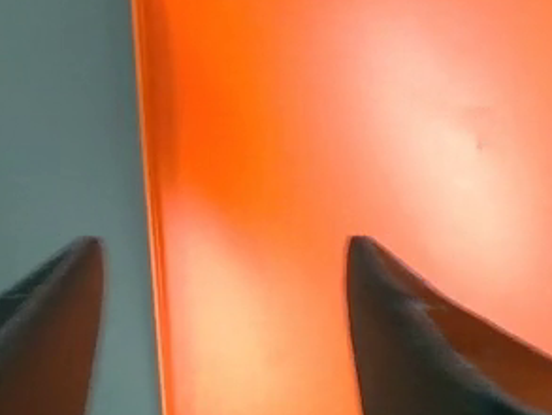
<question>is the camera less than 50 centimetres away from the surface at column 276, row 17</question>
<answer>yes</answer>
